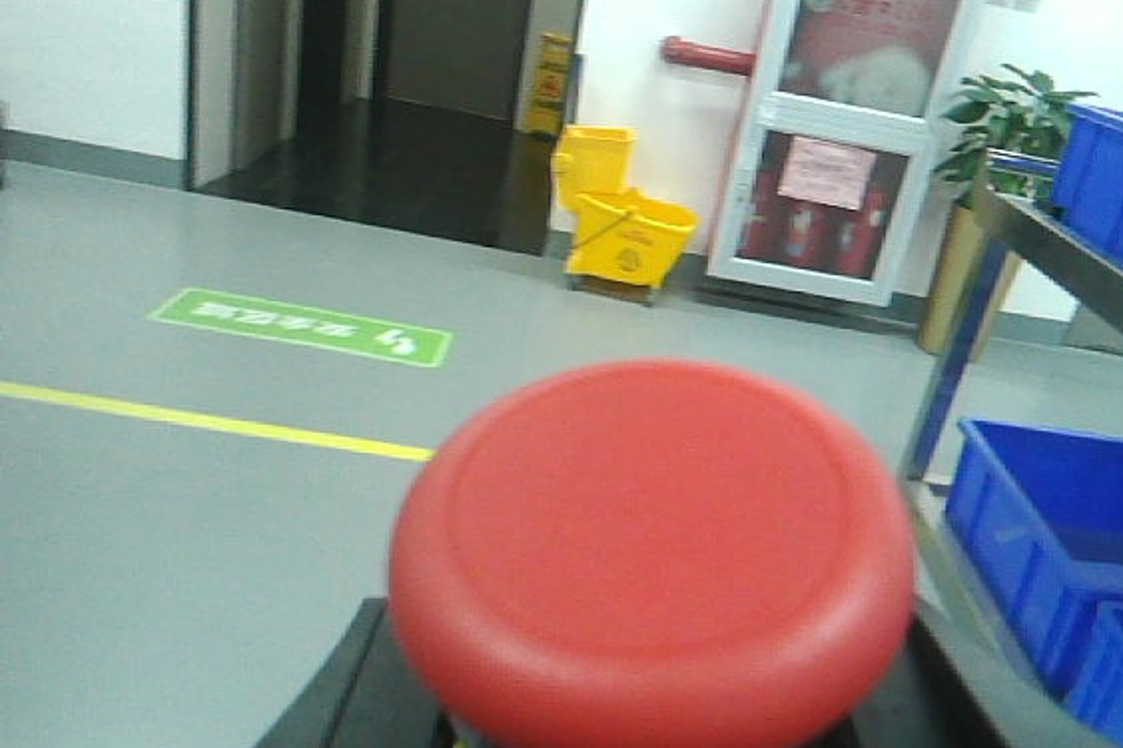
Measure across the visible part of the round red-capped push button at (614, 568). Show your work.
True size ≈ 4.2 cm
Endpoints: (391, 568), (910, 568)
Size in pixels = 910 - 391 = 519 px
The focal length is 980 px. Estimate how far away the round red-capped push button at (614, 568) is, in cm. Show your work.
Depth = focal length * true size / size in pixels = 980 * 4.2 / 519 = 7.9 cm
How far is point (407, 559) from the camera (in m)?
0.080
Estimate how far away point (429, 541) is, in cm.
8.0
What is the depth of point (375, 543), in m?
1.937
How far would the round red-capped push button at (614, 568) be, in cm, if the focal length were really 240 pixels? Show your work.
Depth = focal length * true size / size in pixels = 240 * 4.2 / 519 = 1.9 cm
